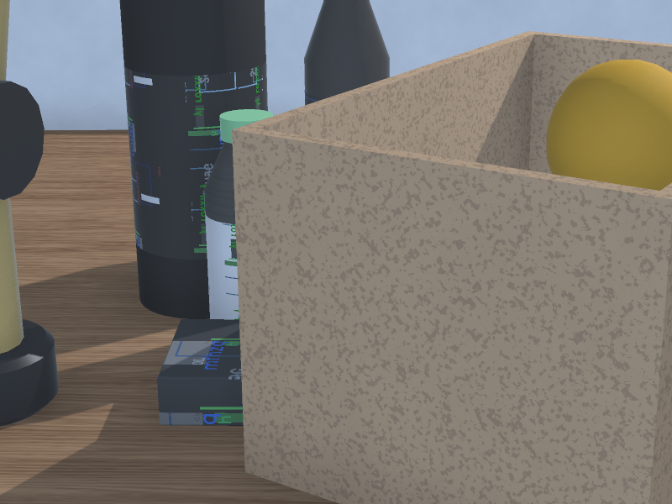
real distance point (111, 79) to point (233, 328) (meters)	0.621
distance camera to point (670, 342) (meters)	0.479
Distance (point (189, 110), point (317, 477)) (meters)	0.263
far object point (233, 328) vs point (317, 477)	point (233, 328)
